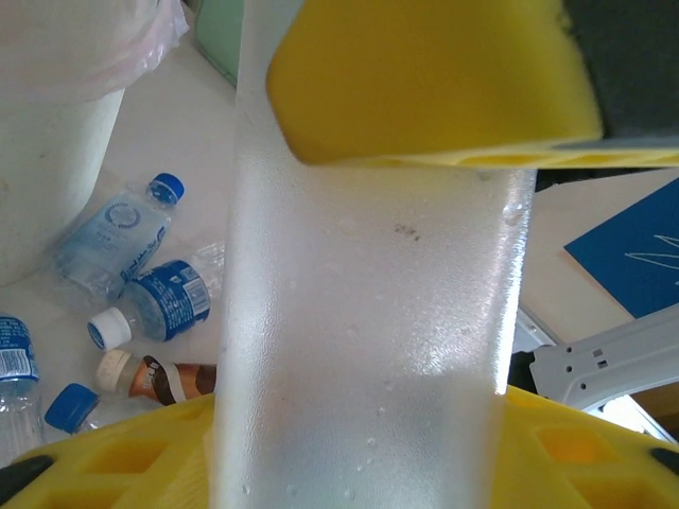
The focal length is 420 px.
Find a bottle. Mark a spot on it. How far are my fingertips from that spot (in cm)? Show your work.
Where the fingertips would meet: pixel (347, 409), depth ≈ 9.4 cm
Bottle: pixel (107, 251), depth ≈ 34.4 cm
Forward = object depth - fingertip depth = 34.4 - 9.4 = 25.0 cm
Right of the fingertips ≈ -19.5 cm
Down from the fingertips ≈ -3.7 cm
Distance = √(forward² + right² + down²) = √(25.0² + (-19.5)² + (-3.7)²) = 31.9 cm
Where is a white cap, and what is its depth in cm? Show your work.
Pixel: (109, 329)
Edge pixels: (92, 337), (126, 320)
Apparent size = √((126 - 92)² + (337 - 320)²) = 38 px
Actual size ≈ 2.9 cm
Distance = focal length × actual size / apparent size = 420 × 2.9 / 38 = 32.1 cm
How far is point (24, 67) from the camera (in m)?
0.17
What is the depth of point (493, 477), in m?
0.07
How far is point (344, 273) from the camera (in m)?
0.07
